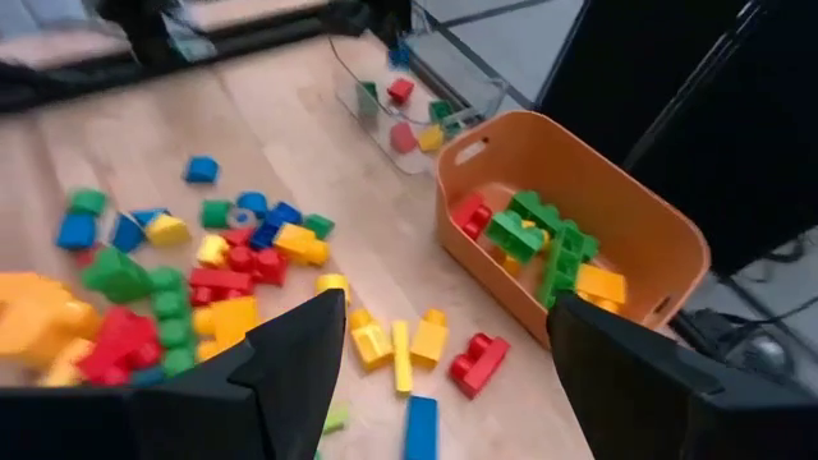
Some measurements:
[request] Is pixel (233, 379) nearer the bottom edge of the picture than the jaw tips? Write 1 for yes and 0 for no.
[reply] 1.
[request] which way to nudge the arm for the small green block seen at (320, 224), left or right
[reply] Should be left.
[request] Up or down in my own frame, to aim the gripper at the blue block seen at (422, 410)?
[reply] For pointing at the blue block seen at (422, 410), the required vertical shift in the gripper's own frame is down.
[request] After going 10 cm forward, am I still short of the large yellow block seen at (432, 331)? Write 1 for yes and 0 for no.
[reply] 1
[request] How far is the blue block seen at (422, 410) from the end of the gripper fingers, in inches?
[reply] Something like 12.9 in.
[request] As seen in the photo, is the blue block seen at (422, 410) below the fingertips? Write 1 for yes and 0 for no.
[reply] 1.
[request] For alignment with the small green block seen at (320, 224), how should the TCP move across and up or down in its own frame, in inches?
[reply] Move the gripper 4.8 in left and 4.4 in down.
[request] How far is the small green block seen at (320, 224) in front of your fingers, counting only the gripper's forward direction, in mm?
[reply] About 379 mm along the axis.
